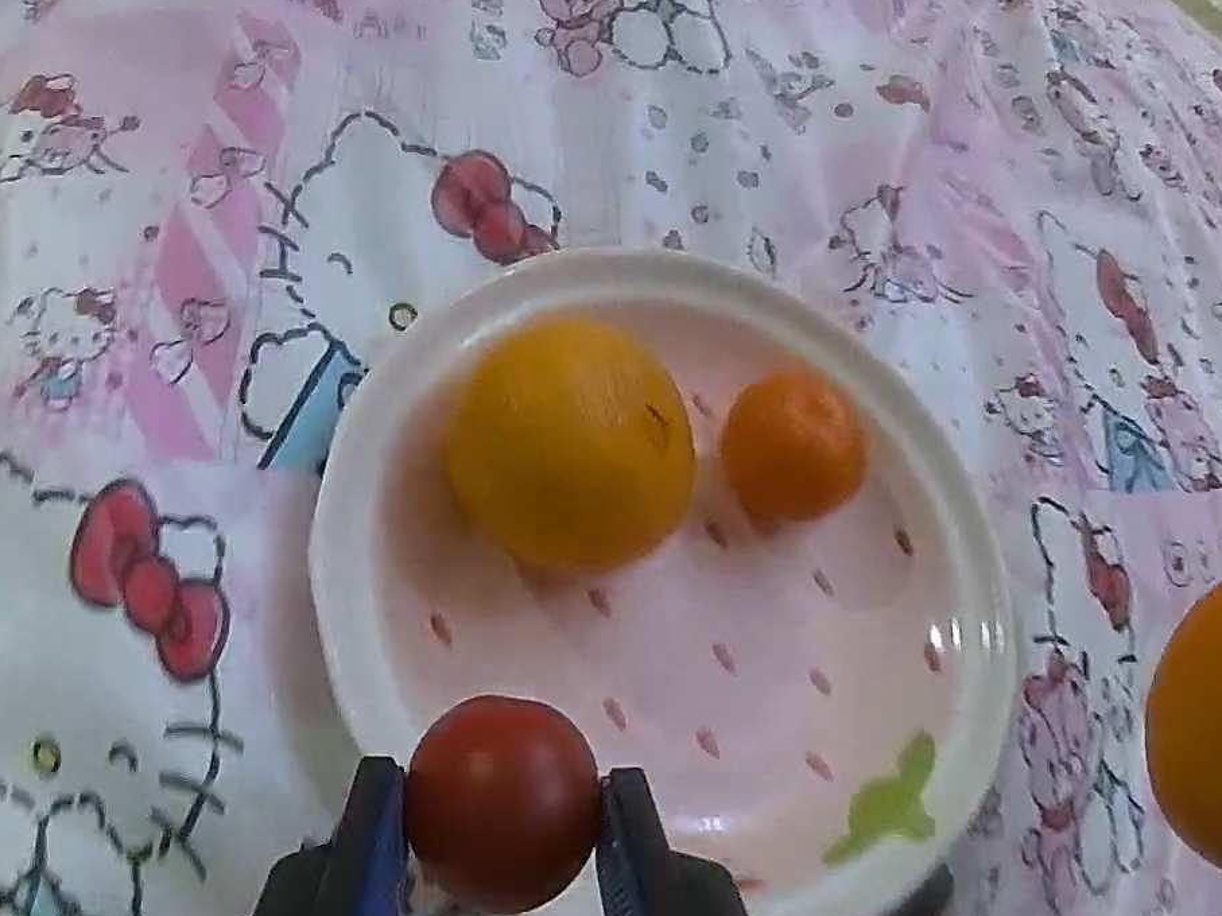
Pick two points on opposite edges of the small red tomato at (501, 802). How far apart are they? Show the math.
Physical span ≈ 3.2 cm
Endpoints: (501, 697), (501, 912)
Span in pixels = 912 − 697 = 215 px
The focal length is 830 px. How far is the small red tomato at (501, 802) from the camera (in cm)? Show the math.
Distance from the camera = focal length × physical span ÷ span in pixels = 830 × 3.2 ÷ 215 = 12.4 cm
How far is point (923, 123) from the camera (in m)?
0.30
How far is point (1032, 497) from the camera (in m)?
0.24
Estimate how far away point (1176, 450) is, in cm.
28.1
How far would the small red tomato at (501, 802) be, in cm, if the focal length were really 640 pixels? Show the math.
Distance from the camera = focal length × physical span ÷ span in pixels = 640 × 3.2 ÷ 215 = 9.5 cm
